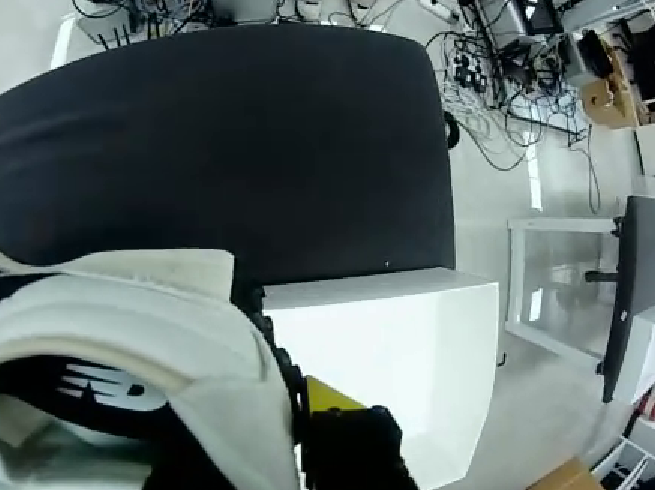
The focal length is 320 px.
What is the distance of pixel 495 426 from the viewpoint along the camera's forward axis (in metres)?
1.480

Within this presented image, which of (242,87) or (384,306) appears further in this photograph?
(242,87)

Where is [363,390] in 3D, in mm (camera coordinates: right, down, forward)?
(41, 148, 300)

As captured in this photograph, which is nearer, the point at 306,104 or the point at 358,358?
the point at 358,358

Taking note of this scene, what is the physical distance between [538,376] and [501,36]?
1912 millimetres

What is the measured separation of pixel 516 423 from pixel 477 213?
1.380m

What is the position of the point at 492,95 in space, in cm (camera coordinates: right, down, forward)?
(86.6, -76.3, 132.6)

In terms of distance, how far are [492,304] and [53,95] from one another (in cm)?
71.6

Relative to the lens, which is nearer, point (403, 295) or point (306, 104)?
point (403, 295)

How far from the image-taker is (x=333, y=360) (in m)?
0.291

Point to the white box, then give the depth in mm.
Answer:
(391,348), 303 mm

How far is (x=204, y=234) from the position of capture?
0.397m

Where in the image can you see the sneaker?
(78, 364)

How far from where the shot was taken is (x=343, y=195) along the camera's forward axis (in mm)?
431

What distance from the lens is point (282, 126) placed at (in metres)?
0.410

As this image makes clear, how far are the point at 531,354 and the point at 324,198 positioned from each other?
1.753 metres

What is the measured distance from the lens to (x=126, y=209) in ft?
1.221

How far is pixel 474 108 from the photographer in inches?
51.70

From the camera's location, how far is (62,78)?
332 mm
